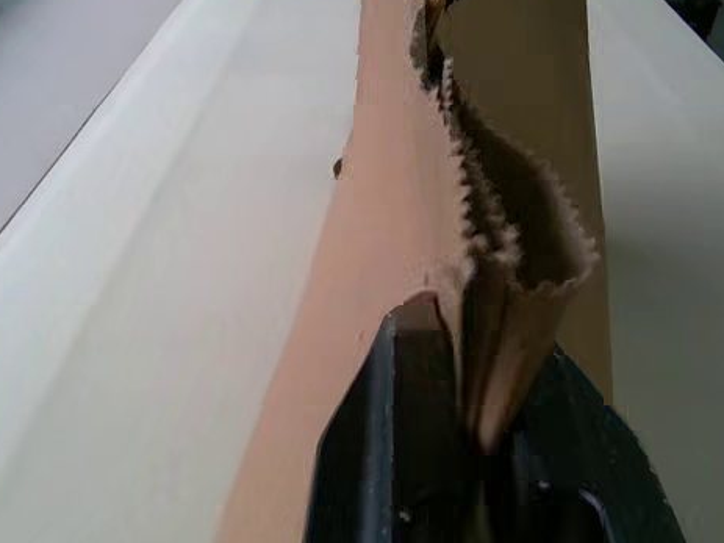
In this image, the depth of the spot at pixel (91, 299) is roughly 225 millimeters.
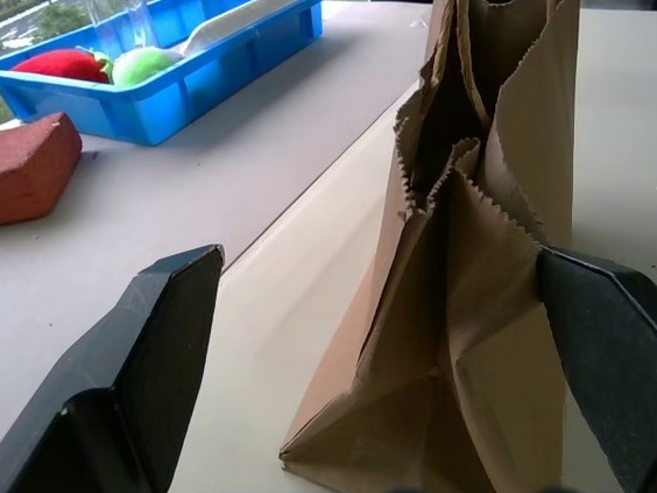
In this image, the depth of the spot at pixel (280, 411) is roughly 185 millimeters.
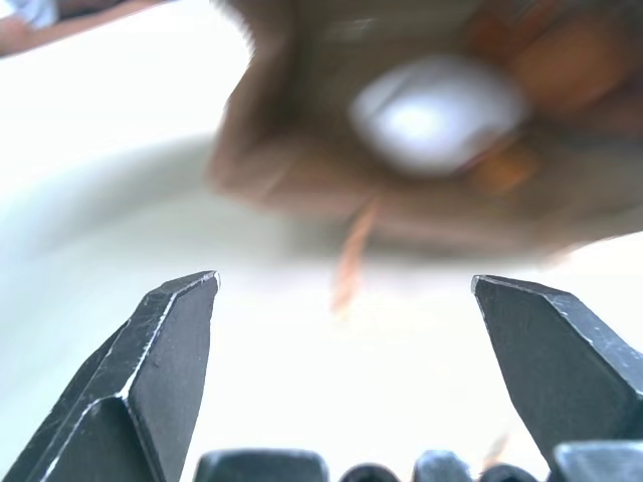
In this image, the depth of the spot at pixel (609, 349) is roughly 62 millimeters.
